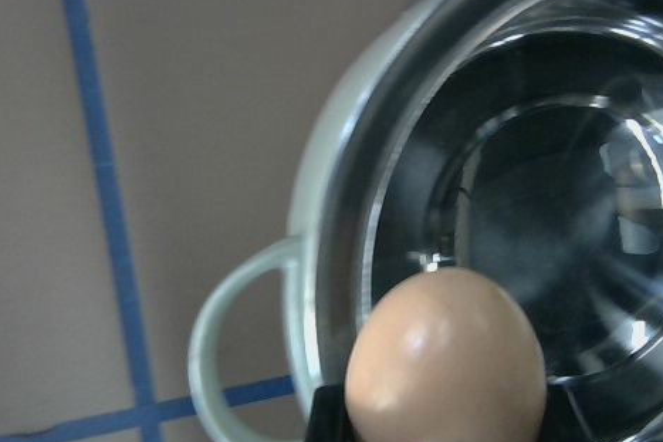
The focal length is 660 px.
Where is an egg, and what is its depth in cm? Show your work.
Location: (446, 368)
Edge pixels: (347, 414), (544, 377)
Apparent size = √((544 - 347)² + (414 - 377)²) = 200 px
Real size ≈ 4.2 cm
Depth = focal length · real size / apparent size = 660 · 4.2 / 200 = 13.9 cm
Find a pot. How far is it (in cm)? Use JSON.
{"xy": [594, 124], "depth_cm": 30.3}
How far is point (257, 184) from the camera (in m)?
0.320
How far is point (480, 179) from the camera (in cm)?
29.8
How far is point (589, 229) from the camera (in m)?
0.307
